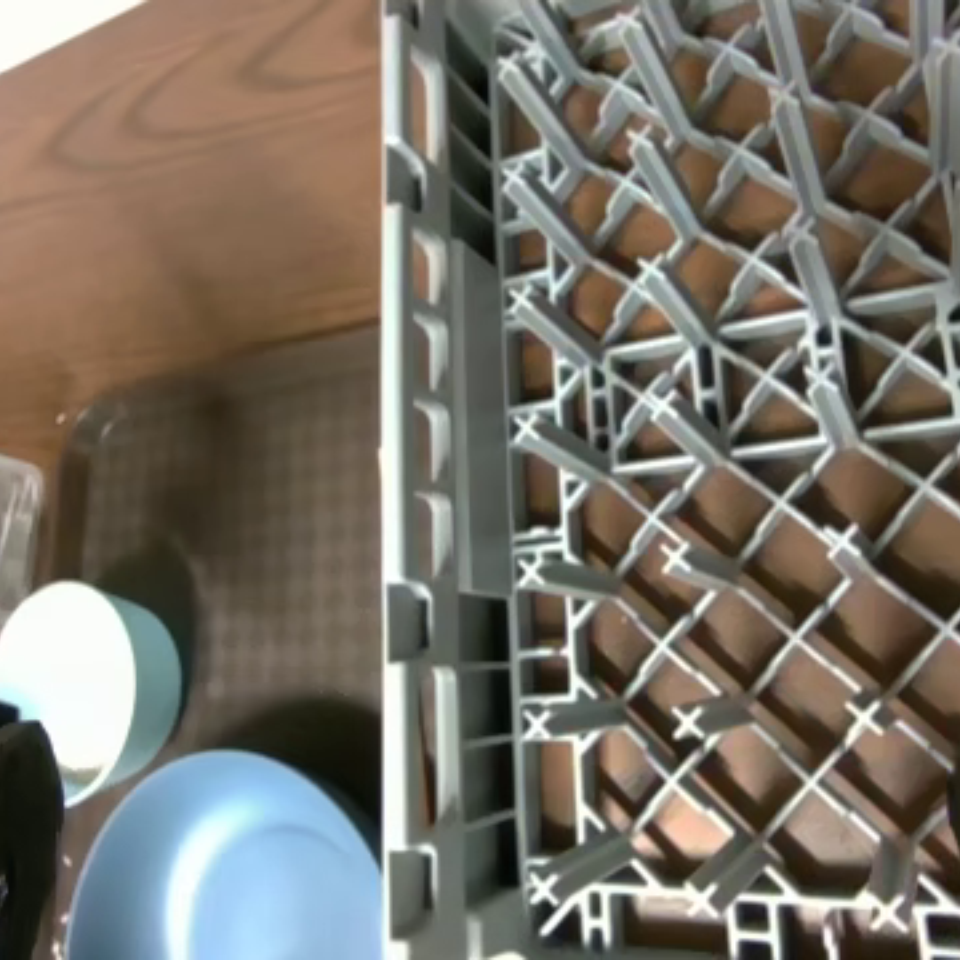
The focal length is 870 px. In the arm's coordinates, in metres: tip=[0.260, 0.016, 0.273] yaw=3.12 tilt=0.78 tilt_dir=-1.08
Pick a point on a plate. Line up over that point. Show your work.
Plate: at (233, 865)
Where the gripper would land: (826, 713)
Gap right in the picture ≈ -0.297 m
Gap up in the picture ≈ -0.082 m
Picture right, in the arm's axes = (cos(yaw), sin(yaw)) = (cos(3.12), sin(3.12)) = (-1.000, 0.022)
Picture up, in the arm's axes = (-sin(yaw), cos(yaw)) = (-0.022, -1.000)
Move = gap right × picture right + gap up × picture up = -0.297 × (-1.000, 0.022) + (-0.082) × (-0.022, -1.000) = (0.299, 0.075) m
Goal = tip + move = (0.260, 0.016) + (0.299, 0.075) = (0.559, 0.091) m
Distance to move = √(0.299² + 0.075²) = 0.308 m
Already lined up (within 0.02 m)? 0.308 ≥ 0.02, so no
